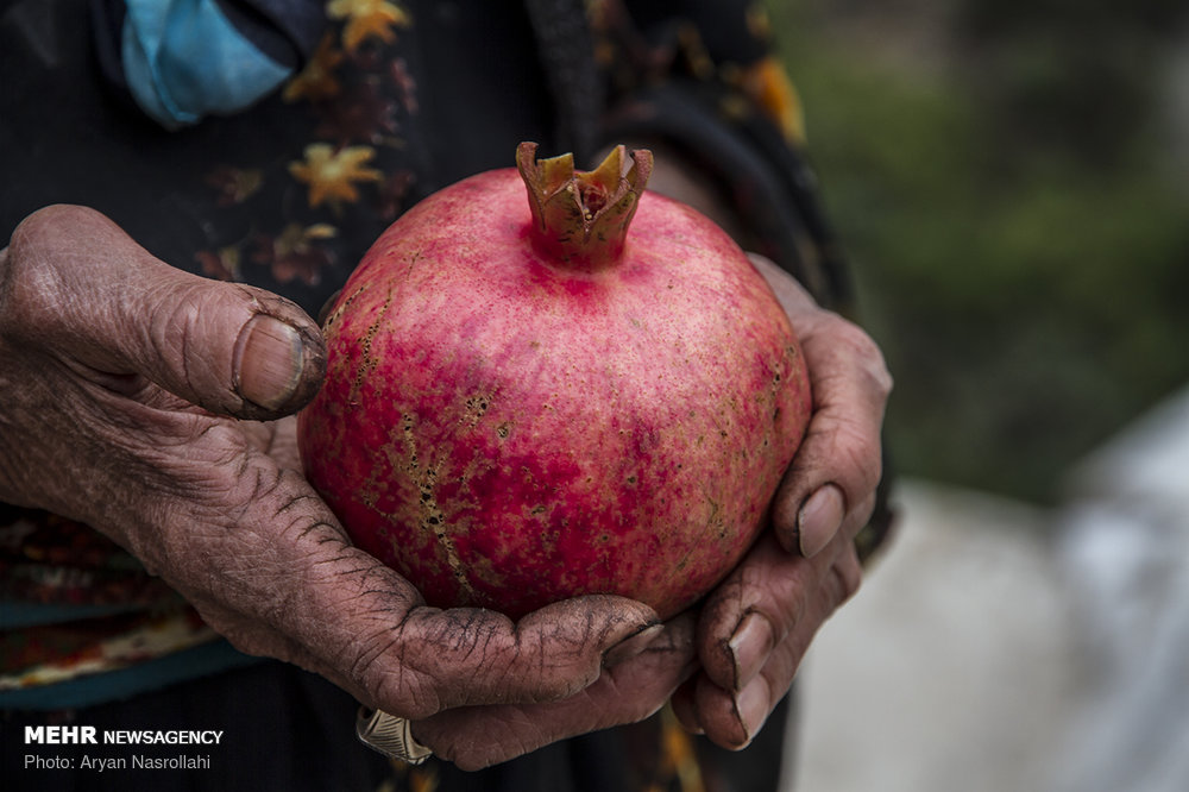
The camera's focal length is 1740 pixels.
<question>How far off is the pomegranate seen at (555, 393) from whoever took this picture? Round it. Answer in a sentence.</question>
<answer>From the lens, the pomegranate seen at (555, 393) is about 15 in away.</answer>
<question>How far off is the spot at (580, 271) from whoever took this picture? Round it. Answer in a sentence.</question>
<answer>From the lens, the spot at (580, 271) is about 15 in away.</answer>
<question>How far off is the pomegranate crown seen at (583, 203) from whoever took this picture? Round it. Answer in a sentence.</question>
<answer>From the lens, the pomegranate crown seen at (583, 203) is about 15 in away.</answer>
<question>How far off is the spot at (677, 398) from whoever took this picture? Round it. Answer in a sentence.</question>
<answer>From the lens, the spot at (677, 398) is about 15 in away.</answer>
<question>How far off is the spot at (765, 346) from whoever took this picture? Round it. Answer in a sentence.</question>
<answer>From the lens, the spot at (765, 346) is about 16 in away.</answer>
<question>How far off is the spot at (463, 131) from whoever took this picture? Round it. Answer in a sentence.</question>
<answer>From the lens, the spot at (463, 131) is about 19 in away.</answer>
